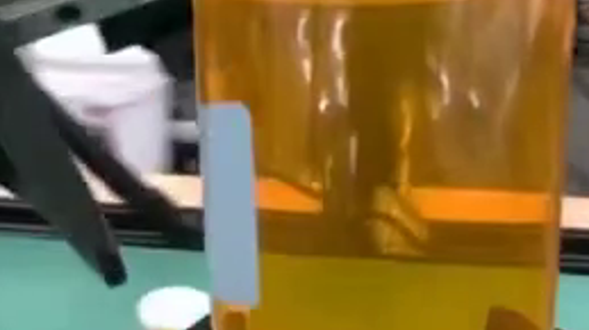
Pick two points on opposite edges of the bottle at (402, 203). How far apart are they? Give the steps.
Real size ~ 3.9 cm
Edge pixels: (205, 203), (560, 203)
Apparent size = 560 - 205 = 355 px
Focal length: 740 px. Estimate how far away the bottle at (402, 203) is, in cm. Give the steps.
Depth = focal length * real size / apparent size = 740 * 3.9 / 355 = 8.1 cm
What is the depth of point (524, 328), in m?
0.080
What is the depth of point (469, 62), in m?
0.072
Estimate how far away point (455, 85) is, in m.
0.073
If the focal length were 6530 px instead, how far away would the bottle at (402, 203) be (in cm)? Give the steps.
Depth = focal length * real size / apparent size = 6530 * 3.9 / 355 = 71.7 cm
